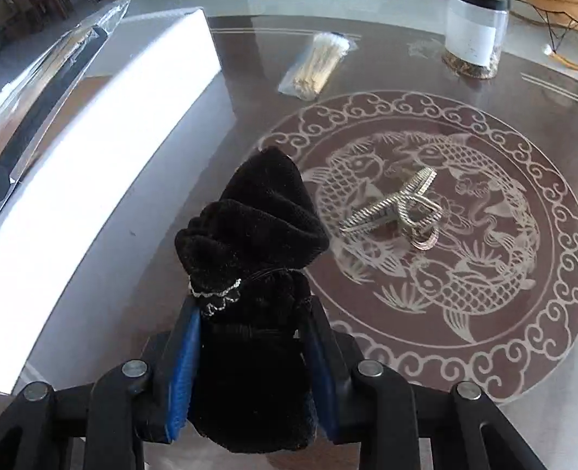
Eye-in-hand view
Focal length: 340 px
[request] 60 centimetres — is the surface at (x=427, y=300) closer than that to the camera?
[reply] yes
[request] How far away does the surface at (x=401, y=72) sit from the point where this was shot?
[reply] 37.3 centimetres
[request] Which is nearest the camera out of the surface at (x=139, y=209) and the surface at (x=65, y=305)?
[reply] the surface at (x=65, y=305)
